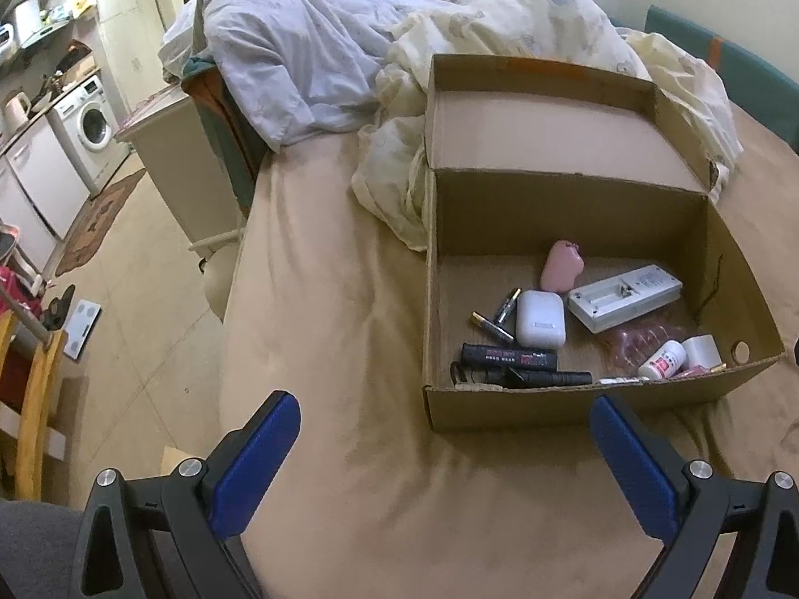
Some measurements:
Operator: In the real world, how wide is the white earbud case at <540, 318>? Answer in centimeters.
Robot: 4.3 cm
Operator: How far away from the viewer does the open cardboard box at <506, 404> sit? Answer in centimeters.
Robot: 19.5 cm
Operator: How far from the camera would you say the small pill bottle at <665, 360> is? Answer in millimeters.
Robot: 250 mm
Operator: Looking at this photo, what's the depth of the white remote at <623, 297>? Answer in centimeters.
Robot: 28.9 cm
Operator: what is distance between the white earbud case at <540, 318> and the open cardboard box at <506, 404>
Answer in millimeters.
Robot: 109 mm
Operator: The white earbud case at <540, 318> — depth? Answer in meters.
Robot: 0.284 m
